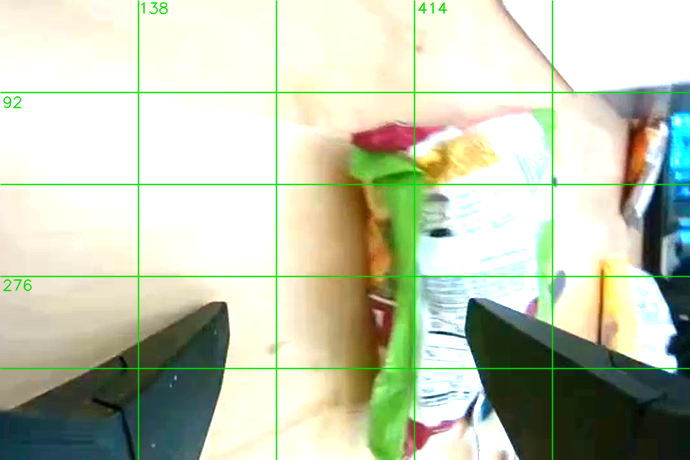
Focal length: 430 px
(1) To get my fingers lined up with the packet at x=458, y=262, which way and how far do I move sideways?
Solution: Right: 0.034 m
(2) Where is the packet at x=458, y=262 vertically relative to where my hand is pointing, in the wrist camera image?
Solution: Up: 0.007 m
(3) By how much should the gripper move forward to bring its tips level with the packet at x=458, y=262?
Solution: Roughly 0.017 m
